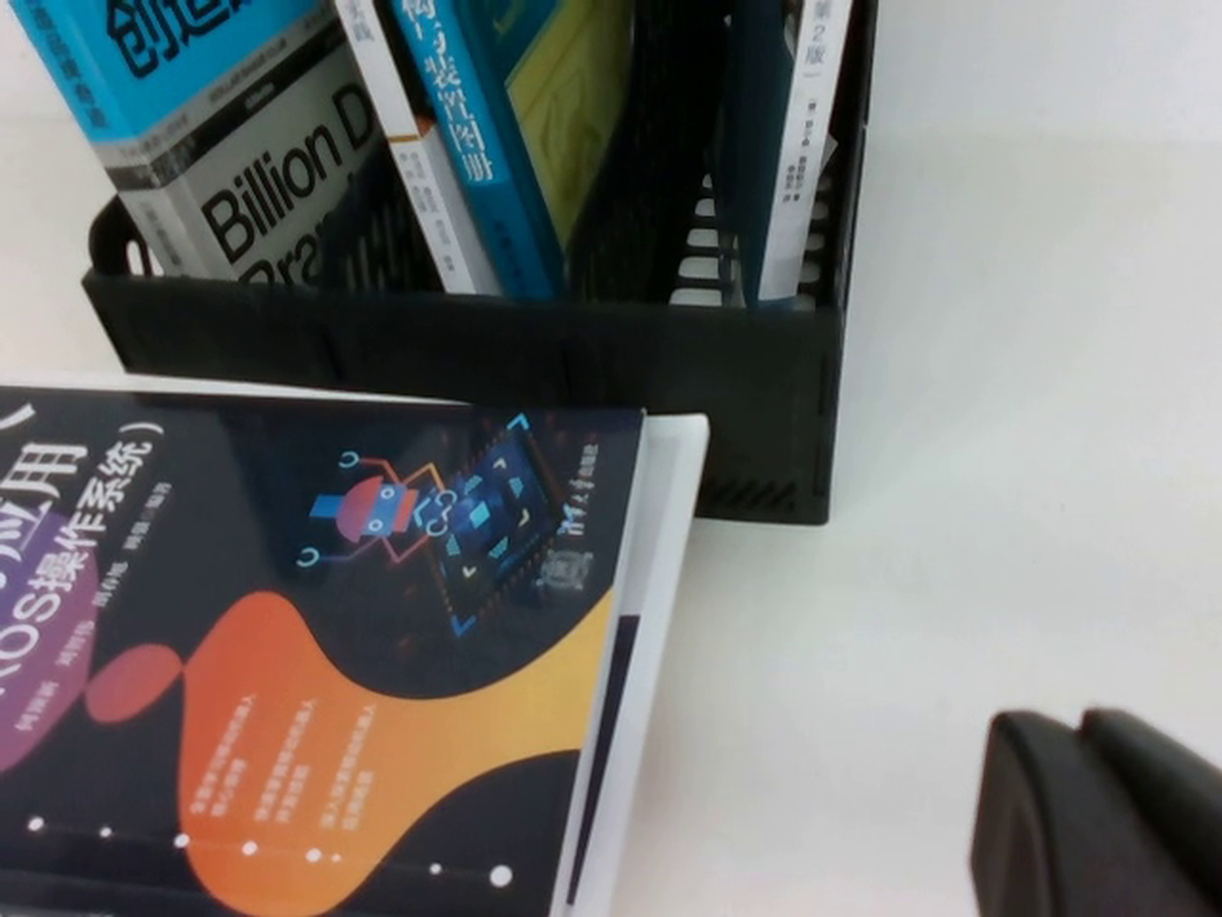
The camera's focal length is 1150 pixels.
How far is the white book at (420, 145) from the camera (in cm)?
39.8
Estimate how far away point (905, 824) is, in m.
0.33
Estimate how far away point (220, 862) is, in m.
0.27
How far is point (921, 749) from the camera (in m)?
0.34
